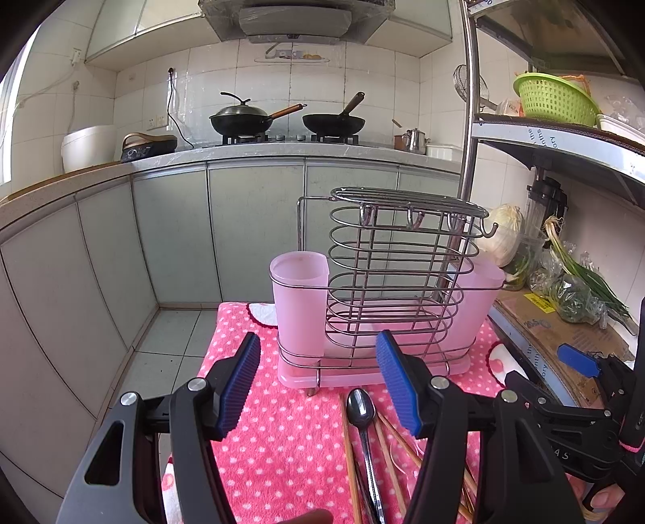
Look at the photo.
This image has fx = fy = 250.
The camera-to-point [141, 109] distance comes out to 103.2 centimeters.
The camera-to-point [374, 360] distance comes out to 29.9 centimeters.
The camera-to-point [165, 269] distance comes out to 102.4 centimeters.
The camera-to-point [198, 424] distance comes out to 5.6 centimeters.
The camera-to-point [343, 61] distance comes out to 111.5 centimeters.
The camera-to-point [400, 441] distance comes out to 22.4 centimeters.
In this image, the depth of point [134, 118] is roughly 104.8 centimeters.
